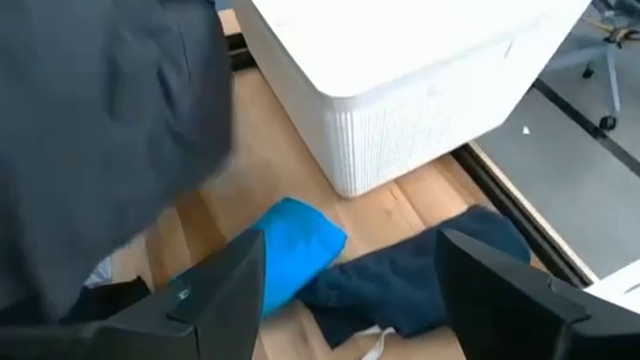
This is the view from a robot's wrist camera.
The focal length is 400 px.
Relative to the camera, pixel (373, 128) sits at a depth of 37 centimeters.
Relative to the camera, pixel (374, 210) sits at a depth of 49 centimeters.
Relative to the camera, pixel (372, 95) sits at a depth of 32 centimeters.
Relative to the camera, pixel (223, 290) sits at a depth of 7 centimeters.
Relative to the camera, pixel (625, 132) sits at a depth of 176 centimeters.
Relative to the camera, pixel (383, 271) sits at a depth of 40 centimeters.
